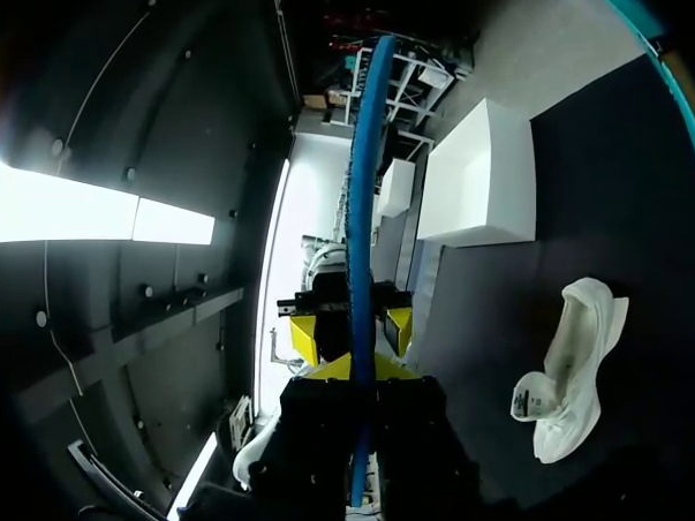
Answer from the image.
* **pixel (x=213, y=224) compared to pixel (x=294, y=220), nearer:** Pixel (x=213, y=224).
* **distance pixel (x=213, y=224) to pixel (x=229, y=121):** 2.23 m.
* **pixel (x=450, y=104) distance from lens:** 2.71 m.
